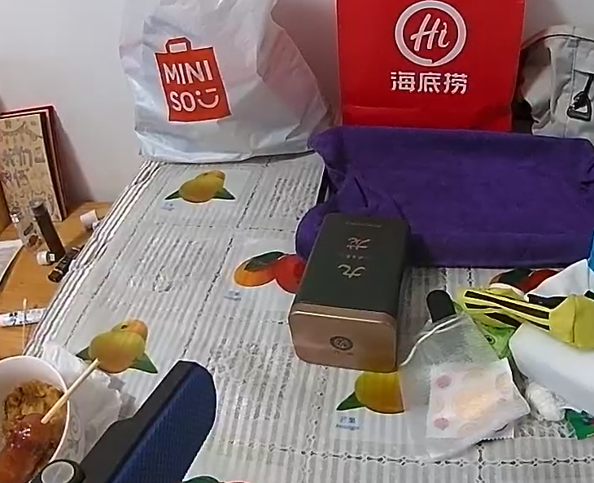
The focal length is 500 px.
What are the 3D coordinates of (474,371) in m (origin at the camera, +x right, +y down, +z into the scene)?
(0.130, 0.100, 0.351)

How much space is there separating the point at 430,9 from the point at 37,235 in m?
0.758

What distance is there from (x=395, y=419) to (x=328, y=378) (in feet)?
0.216

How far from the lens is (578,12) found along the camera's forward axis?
588 mm

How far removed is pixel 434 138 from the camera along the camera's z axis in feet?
1.972

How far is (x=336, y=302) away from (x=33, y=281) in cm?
63.5

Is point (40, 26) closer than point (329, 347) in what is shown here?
No

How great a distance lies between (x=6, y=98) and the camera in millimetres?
851

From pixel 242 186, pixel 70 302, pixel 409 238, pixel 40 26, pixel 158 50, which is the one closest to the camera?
pixel 409 238

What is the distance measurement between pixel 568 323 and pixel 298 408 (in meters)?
0.208

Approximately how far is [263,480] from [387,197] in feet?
1.100

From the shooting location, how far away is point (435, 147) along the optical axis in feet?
1.978

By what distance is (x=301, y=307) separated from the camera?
0.370 m

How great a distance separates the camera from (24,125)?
833mm

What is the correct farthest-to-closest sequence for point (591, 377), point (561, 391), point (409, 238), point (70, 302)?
point (70, 302)
point (409, 238)
point (561, 391)
point (591, 377)

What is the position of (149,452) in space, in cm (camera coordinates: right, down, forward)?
(-3.0, 3.9, 8.6)

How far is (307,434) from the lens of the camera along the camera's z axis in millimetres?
353

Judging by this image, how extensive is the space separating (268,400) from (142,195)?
344 millimetres

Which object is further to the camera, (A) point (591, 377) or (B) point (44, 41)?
(B) point (44, 41)

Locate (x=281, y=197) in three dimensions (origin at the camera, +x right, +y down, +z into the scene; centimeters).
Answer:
(-1.9, -5.0, 58.3)

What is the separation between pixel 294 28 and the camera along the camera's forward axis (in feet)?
2.272

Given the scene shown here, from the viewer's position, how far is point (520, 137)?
0.577 m

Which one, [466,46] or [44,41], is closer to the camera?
[466,46]
